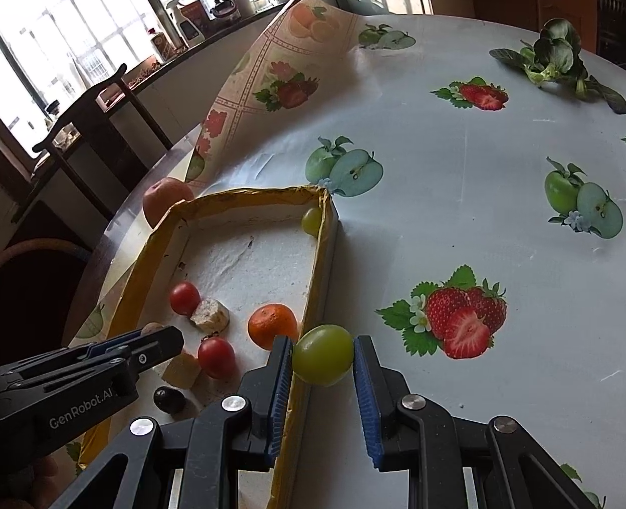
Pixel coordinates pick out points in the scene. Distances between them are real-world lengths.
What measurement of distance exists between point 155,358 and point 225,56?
1.353 meters

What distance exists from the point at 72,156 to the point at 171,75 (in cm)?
50.1

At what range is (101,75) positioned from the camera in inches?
36.13

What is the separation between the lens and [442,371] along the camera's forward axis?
0.180 meters

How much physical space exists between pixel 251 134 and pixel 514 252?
1.159 feet

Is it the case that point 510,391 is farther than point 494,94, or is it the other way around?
point 494,94

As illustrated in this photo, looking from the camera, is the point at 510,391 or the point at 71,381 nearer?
the point at 71,381

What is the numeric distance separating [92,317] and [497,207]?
434mm

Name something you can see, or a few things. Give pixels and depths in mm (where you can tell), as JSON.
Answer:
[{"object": "dark chair", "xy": [86, 131], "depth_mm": 831}, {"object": "green grape", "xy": [323, 354], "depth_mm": 109}, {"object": "leafy green vegetable", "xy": [555, 54]}, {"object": "orange mandarin", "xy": [273, 324], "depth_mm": 208}, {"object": "shallow yellow-rimmed tray", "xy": [320, 271], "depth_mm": 222}, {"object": "dark fruit", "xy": [169, 399], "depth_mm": 209}]

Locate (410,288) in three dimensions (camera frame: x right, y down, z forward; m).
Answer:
(0.074, 0.025, 0.225)

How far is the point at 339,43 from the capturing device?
40.5cm

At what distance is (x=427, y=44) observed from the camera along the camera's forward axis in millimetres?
355

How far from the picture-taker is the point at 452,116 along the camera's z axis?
289 millimetres

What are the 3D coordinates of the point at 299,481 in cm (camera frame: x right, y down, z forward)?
(-1.0, 14.8, 16.3)

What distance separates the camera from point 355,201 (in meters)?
0.293

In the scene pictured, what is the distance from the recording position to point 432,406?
0.231ft

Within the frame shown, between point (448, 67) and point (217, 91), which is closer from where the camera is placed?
point (448, 67)

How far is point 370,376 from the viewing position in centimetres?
8.8
